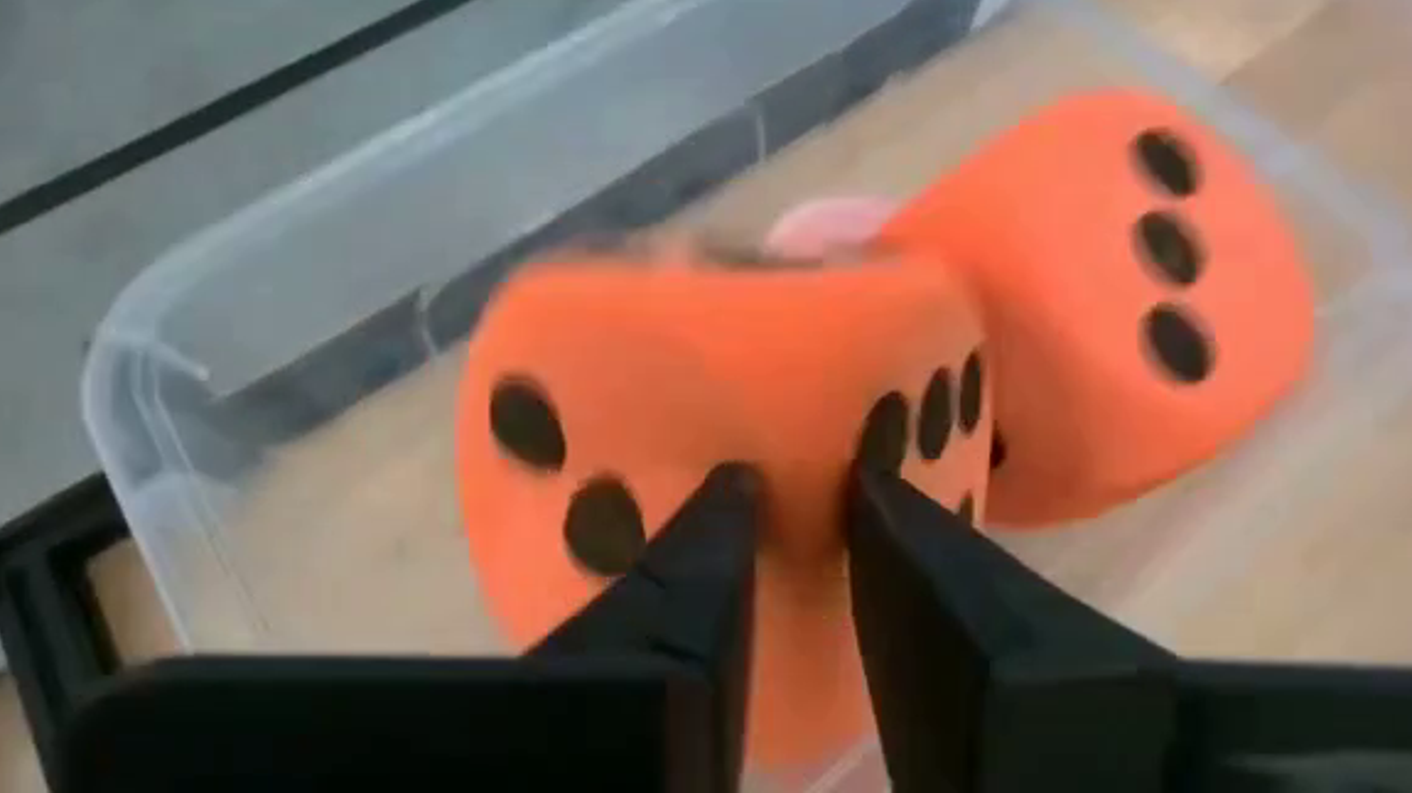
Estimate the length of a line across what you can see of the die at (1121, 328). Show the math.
Physical size ≈ 8.0 cm
Edges: (1033, 113), (1180, 472)
Size in pixels = √((1180 − 1033)² + (472 − 113)²) = 388 px
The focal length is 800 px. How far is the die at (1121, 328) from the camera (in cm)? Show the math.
Depth = focal length × physical size ÷ size in pixels = 800 × 8.0 ÷ 388 = 16.5 cm
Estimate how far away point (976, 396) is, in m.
0.132
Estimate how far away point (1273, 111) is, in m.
0.386
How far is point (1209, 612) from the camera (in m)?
0.280
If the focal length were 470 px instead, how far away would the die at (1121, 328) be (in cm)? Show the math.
Depth = focal length × physical size ÷ size in pixels = 470 × 8.0 ÷ 388 = 9.7 cm
